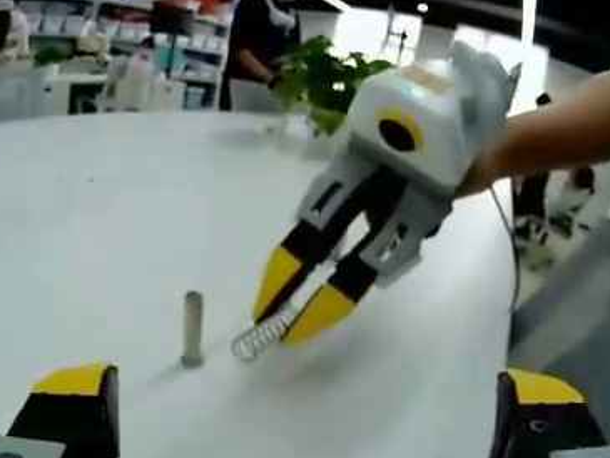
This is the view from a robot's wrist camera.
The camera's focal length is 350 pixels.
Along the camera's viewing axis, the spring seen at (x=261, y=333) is 8.2 inches out.
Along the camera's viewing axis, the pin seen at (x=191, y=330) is 8.4 inches out.
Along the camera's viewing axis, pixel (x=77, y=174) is 19.4 inches out.
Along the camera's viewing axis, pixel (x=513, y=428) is 2.6 inches out.
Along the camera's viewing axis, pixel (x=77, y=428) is 2.6 inches out.
